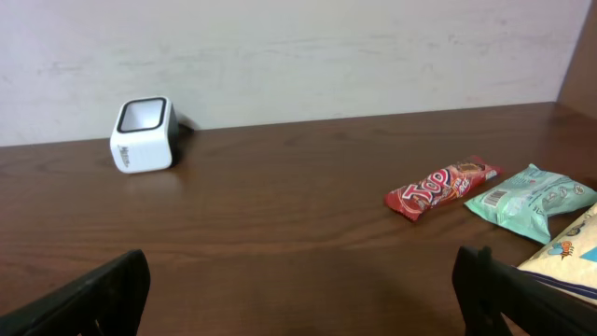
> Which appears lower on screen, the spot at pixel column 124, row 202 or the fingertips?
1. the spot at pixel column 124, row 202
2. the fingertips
2. the fingertips
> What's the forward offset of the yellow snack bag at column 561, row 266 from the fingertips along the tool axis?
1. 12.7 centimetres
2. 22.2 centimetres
1. 12.7 centimetres
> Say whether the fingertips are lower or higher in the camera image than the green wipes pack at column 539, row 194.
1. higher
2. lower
2. lower
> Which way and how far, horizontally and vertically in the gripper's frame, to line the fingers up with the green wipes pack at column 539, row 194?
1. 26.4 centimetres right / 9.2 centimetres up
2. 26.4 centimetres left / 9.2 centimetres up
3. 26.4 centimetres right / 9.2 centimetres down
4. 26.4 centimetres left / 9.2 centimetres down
3. 26.4 centimetres right / 9.2 centimetres down
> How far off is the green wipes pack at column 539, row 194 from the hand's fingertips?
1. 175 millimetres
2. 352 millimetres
2. 352 millimetres
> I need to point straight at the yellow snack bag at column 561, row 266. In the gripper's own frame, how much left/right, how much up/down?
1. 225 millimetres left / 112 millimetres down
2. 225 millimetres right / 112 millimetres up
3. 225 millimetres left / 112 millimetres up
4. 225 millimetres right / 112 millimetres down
4. 225 millimetres right / 112 millimetres down
